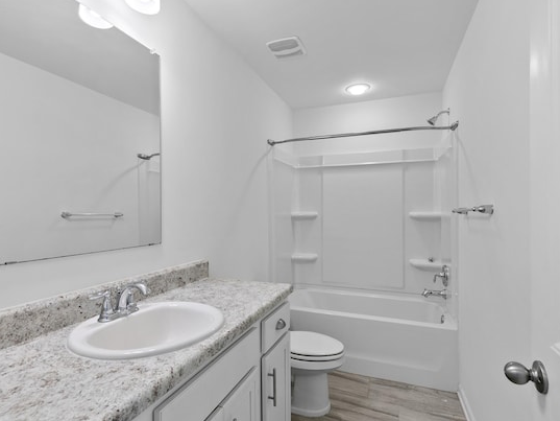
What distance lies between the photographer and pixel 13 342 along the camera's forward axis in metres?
0.84

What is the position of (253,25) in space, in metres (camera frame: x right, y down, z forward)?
(-0.16, -1.14, 1.86)

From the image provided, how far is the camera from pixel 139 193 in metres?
1.34

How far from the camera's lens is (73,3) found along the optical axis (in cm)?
110

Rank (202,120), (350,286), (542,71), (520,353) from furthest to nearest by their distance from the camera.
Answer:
(350,286)
(202,120)
(520,353)
(542,71)

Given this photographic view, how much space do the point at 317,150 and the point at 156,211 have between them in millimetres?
2314

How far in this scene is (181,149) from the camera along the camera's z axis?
5.26 feet

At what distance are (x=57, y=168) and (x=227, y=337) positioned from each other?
82cm

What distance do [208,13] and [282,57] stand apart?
2.19ft

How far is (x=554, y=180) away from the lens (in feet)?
1.94

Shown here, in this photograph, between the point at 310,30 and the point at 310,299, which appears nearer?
the point at 310,30

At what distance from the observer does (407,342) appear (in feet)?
7.40

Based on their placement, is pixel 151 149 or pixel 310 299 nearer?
pixel 151 149

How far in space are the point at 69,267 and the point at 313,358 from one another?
1.45m

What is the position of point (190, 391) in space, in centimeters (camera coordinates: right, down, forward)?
(-24, 48, 80)

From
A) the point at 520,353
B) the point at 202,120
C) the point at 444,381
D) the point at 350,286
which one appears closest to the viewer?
the point at 520,353

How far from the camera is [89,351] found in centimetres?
77

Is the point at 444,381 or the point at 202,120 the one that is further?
the point at 444,381

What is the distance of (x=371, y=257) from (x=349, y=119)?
1.48 metres

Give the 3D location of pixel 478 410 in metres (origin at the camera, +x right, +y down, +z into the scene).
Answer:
(1.09, 1.10, 1.68)

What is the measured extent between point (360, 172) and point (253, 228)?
1.38 metres

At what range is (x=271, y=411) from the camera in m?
1.32

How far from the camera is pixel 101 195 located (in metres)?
1.19
